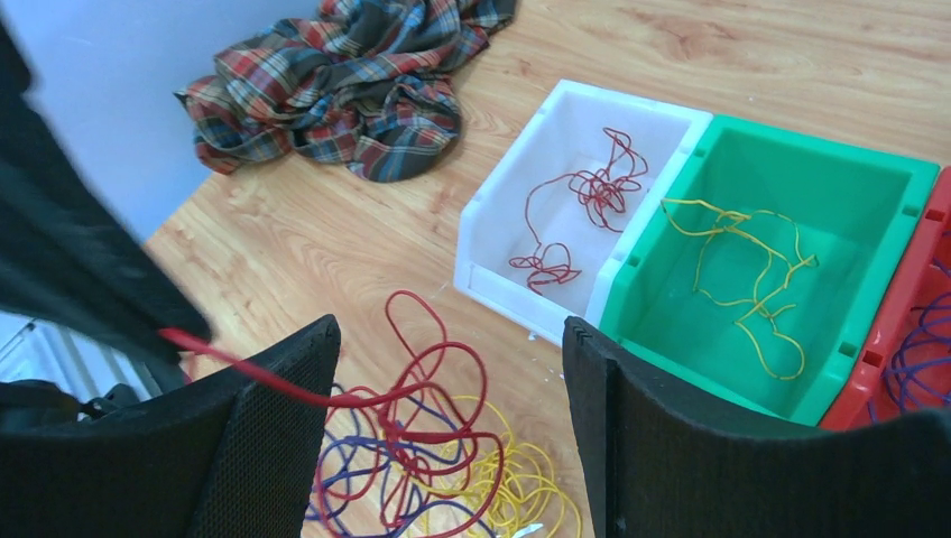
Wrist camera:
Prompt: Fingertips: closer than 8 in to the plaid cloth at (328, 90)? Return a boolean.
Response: False

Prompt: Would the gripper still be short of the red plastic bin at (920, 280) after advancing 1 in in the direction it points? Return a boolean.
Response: True

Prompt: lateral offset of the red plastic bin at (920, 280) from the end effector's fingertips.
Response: 9.0 in to the right, roughly.

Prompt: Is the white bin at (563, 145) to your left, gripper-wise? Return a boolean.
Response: False

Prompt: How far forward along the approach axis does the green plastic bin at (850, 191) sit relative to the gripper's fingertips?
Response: Close to 5.7 in.

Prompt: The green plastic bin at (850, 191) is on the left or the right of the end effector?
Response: My answer: right.

